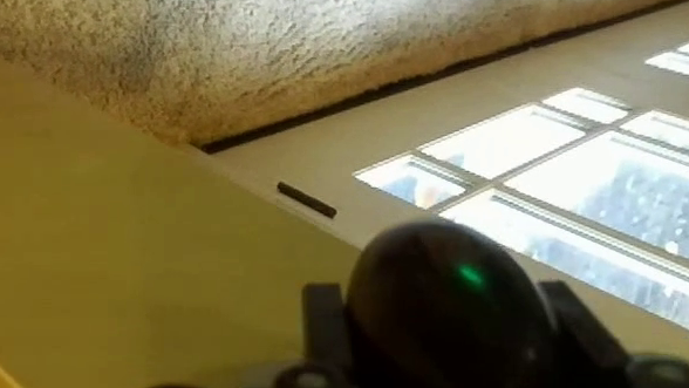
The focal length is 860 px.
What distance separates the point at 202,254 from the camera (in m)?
0.259

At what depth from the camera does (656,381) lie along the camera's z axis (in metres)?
0.127

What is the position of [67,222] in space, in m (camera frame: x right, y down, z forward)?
(-0.092, 0.009, 0.278)

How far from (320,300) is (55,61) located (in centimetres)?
101.6

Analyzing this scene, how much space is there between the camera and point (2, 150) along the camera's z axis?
318 millimetres

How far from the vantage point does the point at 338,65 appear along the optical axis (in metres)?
1.457

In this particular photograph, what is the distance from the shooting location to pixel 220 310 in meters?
0.238

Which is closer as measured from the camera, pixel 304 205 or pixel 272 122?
pixel 304 205

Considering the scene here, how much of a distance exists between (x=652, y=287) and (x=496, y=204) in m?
0.237

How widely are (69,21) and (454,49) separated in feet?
2.640

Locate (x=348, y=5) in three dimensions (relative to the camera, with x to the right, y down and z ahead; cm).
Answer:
(0.4, -30.7, 142.7)

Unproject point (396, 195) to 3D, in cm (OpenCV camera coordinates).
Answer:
(7.1, 0.3, 120.7)

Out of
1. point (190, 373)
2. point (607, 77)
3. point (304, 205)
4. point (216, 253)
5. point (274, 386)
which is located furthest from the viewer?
point (607, 77)

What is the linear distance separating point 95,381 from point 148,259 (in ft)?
0.160

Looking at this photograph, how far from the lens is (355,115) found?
1.464 meters

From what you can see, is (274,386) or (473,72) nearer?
(274,386)

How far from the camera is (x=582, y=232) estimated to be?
3.725 ft

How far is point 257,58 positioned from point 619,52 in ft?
2.762

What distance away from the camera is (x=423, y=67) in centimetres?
161.7

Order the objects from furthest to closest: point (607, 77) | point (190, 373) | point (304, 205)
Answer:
point (607, 77) → point (304, 205) → point (190, 373)

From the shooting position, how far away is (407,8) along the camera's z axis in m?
1.534

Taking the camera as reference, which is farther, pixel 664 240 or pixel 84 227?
pixel 664 240

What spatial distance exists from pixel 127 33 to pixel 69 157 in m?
0.884
